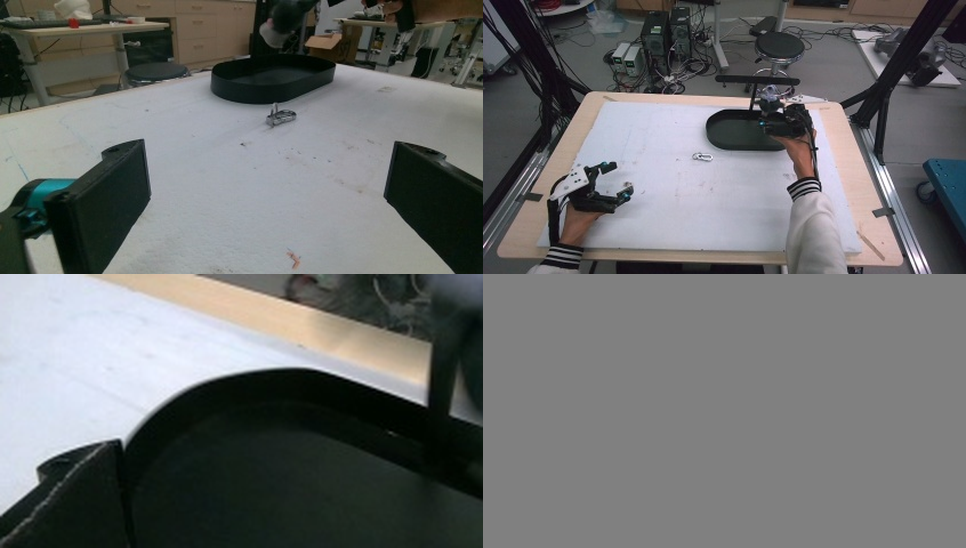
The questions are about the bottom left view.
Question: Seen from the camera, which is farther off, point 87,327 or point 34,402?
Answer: Looks like point 87,327.

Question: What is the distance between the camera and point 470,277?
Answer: About 165mm from the camera.

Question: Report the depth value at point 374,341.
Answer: Roughly 396mm from the viewpoint.

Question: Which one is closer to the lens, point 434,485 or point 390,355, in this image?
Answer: I'd say point 434,485.

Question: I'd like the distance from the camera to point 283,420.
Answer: About 318mm.

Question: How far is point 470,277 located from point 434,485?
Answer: Approximately 130mm.

